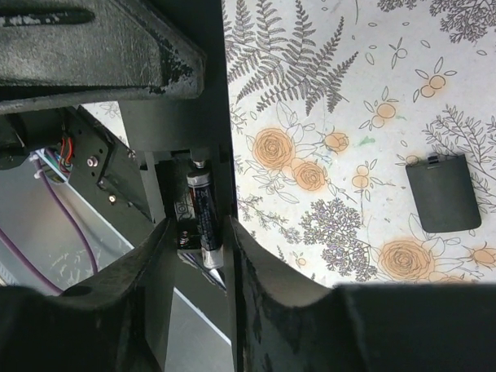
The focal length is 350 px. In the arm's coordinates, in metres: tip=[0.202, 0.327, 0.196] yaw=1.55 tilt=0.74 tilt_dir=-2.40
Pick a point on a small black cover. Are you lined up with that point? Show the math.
Small black cover: at (438, 178)
Where the gripper would land if lowered straight down: (199, 223)
Gap right in the image ≈ 0.090 m
Gap up in the image ≈ -0.021 m, after correcting for the viewing angle (in raw pixels, the point is above the landing spot)
Image right, in the arm's axes = (cos(yaw), sin(yaw)) = (cos(1.55), sin(1.55)) = (0.021, 1.000)
Image up, in the arm's axes = (-sin(yaw), cos(yaw)) = (-1.000, 0.021)
Move = gap right · image right + gap up · image up = 0.090 · (0.021, 1.000) + (-0.021) · (-1.000, 0.021) = (0.023, 0.090) m
Goal = tip + move = (0.202, 0.327) + (0.023, 0.090) = (0.225, 0.417) m
Length of the move = √(0.023² + 0.090²) = 0.093 m
Lined up (within 0.02 m)? 0.093 ≥ 0.02, so no
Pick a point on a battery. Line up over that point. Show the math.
Battery: at (199, 178)
Where the gripper would land if lowered straight down: (199, 223)
Gap right in the image ≈ 0.005 m
Gap up in the image ≈ 0.023 m
Image right, in the arm's axes = (cos(yaw), sin(yaw)) = (cos(1.55), sin(1.55)) = (0.021, 1.000)
Image up, in the arm's axes = (-sin(yaw), cos(yaw)) = (-1.000, 0.021)
Move = gap right · image right + gap up · image up = 0.005 · (0.021, 1.000) + 0.023 · (-1.000, 0.021) = (-0.023, 0.005) m
Goal = tip + move = (0.202, 0.327) + (-0.023, 0.005) = (0.179, 0.332) m
Length of the move = √((-0.023)² + 0.005²) = 0.024 m
Lined up already (within 0.02 m)? 0.024 ≥ 0.02, so no
